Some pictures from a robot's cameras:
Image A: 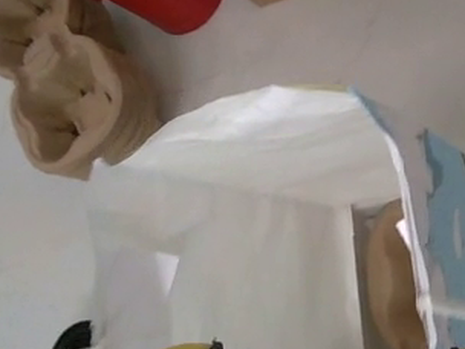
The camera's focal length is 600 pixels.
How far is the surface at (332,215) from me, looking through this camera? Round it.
That's 39 centimetres.
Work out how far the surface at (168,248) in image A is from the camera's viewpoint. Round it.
Close to 28 centimetres.
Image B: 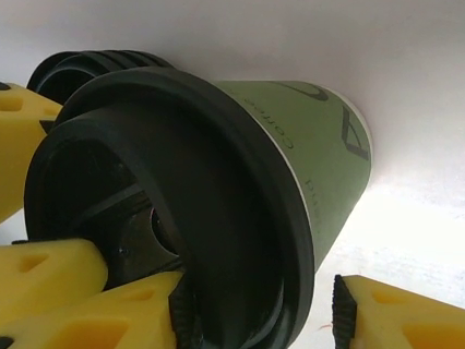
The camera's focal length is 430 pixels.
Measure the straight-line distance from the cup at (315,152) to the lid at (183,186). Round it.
About 5 centimetres, straight-line.
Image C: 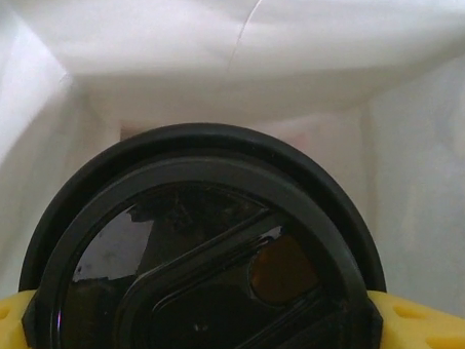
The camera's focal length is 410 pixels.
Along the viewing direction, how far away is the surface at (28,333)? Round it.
It's about 8 centimetres away.
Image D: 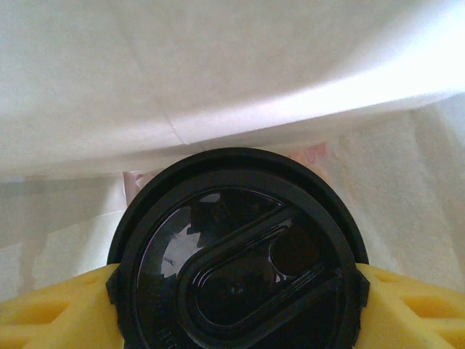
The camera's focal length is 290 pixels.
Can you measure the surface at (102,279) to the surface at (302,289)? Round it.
That's roughly 6 centimetres.
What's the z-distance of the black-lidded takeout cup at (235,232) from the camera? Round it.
Estimated at 8 centimetres.
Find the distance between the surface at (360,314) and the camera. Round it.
About 8 centimetres.
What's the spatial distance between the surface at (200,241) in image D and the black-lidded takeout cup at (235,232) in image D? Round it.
About 1 centimetre, straight-line.
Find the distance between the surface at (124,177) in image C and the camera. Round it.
8 centimetres from the camera.
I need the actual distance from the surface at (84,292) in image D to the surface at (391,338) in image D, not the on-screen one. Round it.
Looks like 7 centimetres.
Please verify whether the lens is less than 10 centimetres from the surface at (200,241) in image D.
Yep.
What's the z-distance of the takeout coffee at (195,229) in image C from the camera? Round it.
That's 8 centimetres.
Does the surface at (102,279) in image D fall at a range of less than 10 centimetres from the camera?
Yep.
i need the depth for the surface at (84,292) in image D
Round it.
Roughly 7 centimetres from the viewpoint.
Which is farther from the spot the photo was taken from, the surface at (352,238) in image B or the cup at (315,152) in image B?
The surface at (352,238) in image B is further.
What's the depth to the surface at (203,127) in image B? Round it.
About 9 centimetres.
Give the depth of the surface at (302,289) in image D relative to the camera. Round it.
8 centimetres or so.
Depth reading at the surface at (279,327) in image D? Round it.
It's 8 centimetres away.
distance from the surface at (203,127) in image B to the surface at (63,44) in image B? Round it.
23 centimetres
